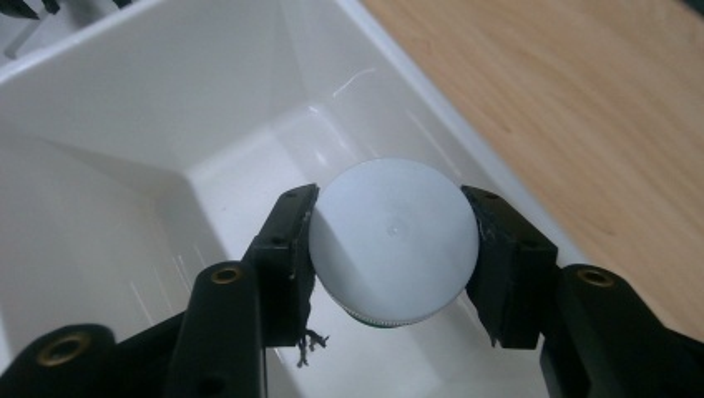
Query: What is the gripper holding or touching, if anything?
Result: The gripper is holding a round object with a white top between its two black fingers.
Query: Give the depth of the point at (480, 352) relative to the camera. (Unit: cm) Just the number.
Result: 22.6
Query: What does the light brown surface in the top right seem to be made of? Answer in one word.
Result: Wood
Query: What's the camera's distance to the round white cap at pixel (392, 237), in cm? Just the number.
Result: 8.6
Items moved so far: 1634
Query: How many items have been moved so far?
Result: So far, 1634 items have been moved.
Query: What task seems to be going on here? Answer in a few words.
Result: Picking or placing a lidded container
